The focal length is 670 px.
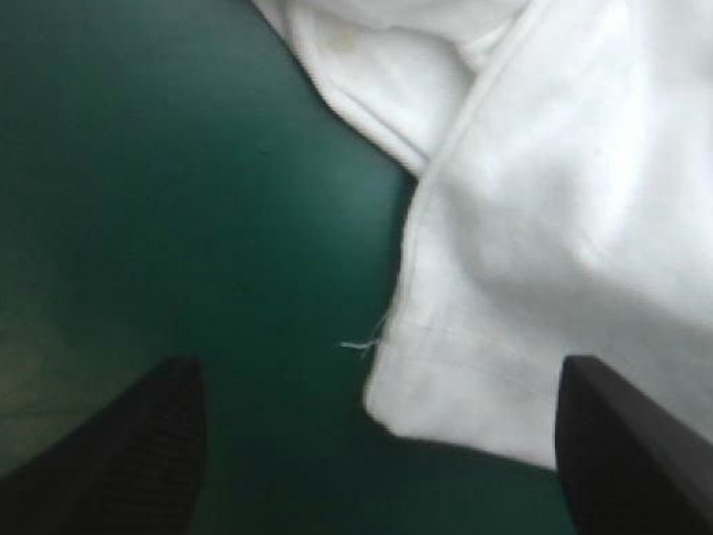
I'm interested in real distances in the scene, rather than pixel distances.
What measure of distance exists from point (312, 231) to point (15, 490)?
0.079m

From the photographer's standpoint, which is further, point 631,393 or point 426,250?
point 426,250

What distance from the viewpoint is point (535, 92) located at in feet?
0.457

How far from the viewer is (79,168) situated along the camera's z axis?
0.137 meters

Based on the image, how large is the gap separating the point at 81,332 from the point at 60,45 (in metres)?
0.057

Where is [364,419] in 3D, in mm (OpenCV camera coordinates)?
(2, 34, 155)

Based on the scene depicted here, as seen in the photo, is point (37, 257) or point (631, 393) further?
point (37, 257)

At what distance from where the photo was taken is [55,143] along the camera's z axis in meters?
0.135

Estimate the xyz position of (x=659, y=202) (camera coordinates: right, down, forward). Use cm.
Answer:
(6.6, -1.4, 14.5)

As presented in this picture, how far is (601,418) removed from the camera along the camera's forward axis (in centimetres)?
9.9

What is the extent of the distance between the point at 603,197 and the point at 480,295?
0.034m

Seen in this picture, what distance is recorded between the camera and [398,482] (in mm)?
159

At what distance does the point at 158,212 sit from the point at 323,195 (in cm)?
3.4

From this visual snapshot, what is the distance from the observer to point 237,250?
14.4 cm

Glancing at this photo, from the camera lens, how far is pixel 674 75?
0.144m

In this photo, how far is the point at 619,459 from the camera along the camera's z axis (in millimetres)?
94

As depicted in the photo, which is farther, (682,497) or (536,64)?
(536,64)

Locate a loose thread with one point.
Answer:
(359, 344)

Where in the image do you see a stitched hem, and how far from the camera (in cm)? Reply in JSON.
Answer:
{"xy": [475, 343], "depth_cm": 15.2}
